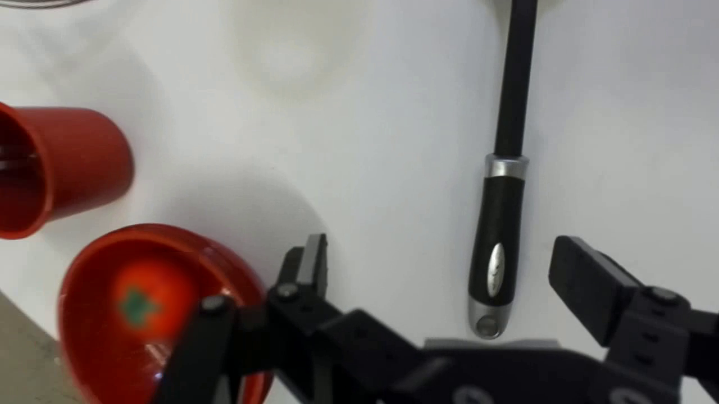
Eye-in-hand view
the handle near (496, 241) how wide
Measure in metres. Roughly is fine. Approx. 0.03 m
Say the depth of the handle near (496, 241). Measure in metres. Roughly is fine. Approx. 0.26 m
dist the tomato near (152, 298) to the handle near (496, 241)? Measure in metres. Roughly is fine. Approx. 0.23 m
